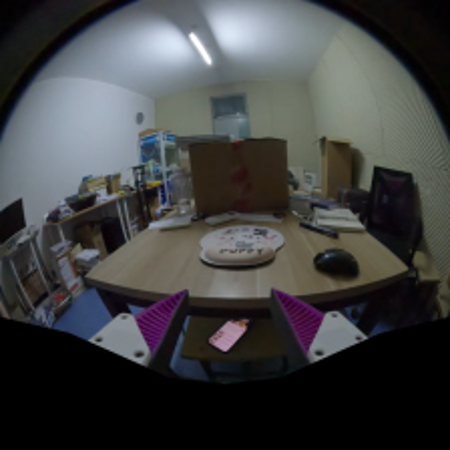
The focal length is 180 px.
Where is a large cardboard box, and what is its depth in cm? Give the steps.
Pixel: (248, 175)
Opposite edges: (192, 179), (287, 173)
Size in pixels = sqrt((287 - 192)^2 + (179 - 173)^2) = 95 px
Actual size: about 40.7 cm
Distance = focal length * actual size / size in pixels = 180 * 40.7 / 95 = 77.1 cm
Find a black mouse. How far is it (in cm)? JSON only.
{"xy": [336, 262], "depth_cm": 28.0}
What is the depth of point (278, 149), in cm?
67.6
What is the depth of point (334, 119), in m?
2.139
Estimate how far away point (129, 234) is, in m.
2.465
